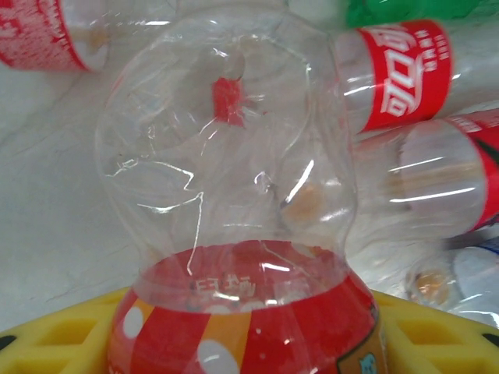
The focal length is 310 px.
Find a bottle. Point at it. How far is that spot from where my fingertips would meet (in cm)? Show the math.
Where the fingertips would meet: at (247, 303), depth ~ 9.3 cm
Bottle: at (236, 183), depth ~ 20.5 cm
Forward = object depth - fingertip depth = 20.5 - 9.3 = 11.2 cm
Right of the fingertips ~ -0.6 cm
Down from the fingertips ~ -3.8 cm
Total distance = sqrt(forward**2 + right**2 + down**2) = sqrt(11.2**2 + (-0.6)**2 + (-3.8)**2) = 11.8 cm
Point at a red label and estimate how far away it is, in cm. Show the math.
Position in the image: (409, 52)
Edges: (404, 22), (408, 121)
Size in pixels = sqrt((408 - 404)**2 + (121 - 22)**2) = 99 px
Real size ~ 5.4 cm
Distance = focal length * real size / size in pixels = 310 * 5.4 / 99 = 16.9 cm
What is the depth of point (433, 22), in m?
0.168
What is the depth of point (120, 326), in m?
0.062
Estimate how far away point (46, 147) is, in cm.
20.2
